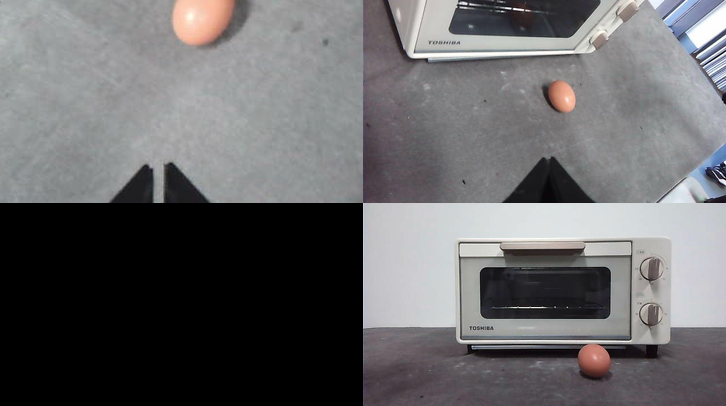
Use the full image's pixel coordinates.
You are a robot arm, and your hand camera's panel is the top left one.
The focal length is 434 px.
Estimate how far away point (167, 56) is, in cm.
35.6
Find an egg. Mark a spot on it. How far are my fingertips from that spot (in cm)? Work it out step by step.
Where the fingertips would meet: pixel (159, 177), depth ≈ 12.3 cm
Egg: pixel (204, 10), depth ≈ 32.2 cm
Forward = object depth - fingertip depth = 32.2 - 12.3 = 19.9 cm
Right of the fingertips ≈ 3.4 cm
Down from the fingertips ≈ -7.6 cm
Distance = √(forward² + right² + down²) = √(19.9² + 3.4² + (-7.6)²) = 21.6 cm
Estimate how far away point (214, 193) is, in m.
0.30
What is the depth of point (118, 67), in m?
0.36
